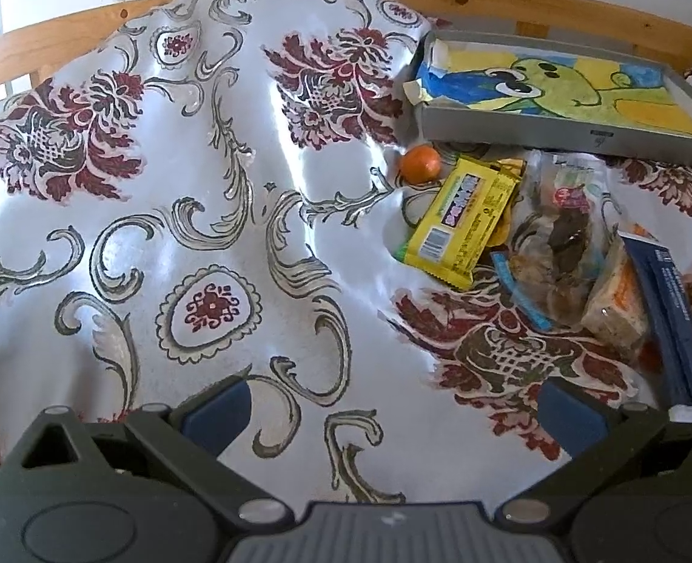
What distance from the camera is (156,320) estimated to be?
0.821ft

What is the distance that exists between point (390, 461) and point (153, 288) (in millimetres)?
176

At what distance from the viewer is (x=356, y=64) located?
0.434 meters

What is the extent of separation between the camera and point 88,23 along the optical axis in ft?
1.422

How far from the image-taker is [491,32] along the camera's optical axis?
1.838 ft

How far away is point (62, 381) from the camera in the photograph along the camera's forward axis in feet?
0.642

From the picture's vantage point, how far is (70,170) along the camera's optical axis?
288 millimetres

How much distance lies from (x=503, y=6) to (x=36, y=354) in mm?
669

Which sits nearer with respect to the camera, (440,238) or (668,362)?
(668,362)

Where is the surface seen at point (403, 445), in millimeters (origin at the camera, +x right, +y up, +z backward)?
(26, -79, -205)

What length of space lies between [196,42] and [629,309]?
46.2cm

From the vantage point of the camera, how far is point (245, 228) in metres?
0.326

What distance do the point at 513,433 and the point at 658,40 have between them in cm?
64.9

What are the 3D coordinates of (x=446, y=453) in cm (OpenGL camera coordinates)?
(4.5, -8.0, -19.4)

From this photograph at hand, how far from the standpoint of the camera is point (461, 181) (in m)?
0.337

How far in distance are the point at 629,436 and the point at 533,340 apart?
0.201 meters

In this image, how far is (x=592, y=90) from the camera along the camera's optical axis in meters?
0.464

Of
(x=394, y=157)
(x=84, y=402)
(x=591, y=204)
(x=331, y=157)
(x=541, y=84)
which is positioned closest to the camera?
(x=84, y=402)

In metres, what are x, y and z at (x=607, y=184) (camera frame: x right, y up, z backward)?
(0.235, 0.088, -0.350)

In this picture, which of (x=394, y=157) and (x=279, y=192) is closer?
(x=279, y=192)

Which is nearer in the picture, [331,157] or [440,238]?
[440,238]

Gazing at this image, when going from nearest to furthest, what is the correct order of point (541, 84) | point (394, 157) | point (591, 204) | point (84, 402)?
point (84, 402)
point (591, 204)
point (394, 157)
point (541, 84)

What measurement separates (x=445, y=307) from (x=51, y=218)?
268 millimetres
